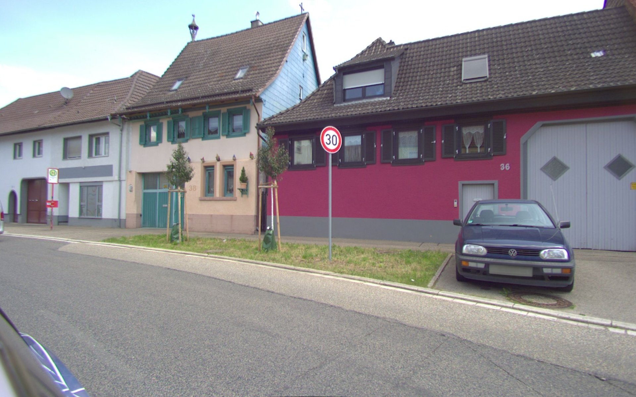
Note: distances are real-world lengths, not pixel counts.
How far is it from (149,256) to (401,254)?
6.83 meters

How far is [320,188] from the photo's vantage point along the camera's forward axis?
12968mm

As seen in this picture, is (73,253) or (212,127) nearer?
(73,253)

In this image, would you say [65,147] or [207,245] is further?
[65,147]

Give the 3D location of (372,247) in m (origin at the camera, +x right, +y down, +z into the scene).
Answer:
(1.88, 1.53, 10.40)

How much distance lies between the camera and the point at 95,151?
19.7m

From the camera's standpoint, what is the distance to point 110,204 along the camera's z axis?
18.5 m

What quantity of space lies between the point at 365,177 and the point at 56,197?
19729 millimetres

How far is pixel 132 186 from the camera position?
1781 centimetres

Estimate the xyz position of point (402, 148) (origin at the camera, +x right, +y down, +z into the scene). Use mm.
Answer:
(3186, -1711, 11786)

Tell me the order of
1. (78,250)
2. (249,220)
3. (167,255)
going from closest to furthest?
(167,255)
(78,250)
(249,220)

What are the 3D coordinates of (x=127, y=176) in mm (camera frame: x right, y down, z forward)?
(-10100, -1094, 17977)

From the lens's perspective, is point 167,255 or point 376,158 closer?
point 167,255

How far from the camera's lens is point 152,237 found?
13.5 metres

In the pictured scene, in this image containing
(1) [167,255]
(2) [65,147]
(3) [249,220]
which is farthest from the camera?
(2) [65,147]

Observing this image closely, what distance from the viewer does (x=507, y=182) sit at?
1023 cm

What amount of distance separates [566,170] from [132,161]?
62.9ft

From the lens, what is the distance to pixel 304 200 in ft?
43.4

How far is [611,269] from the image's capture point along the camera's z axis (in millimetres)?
6635

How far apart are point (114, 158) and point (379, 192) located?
1495cm

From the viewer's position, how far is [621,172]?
9276 mm

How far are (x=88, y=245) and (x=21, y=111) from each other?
21515 millimetres

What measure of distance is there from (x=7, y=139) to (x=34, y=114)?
2.43 meters
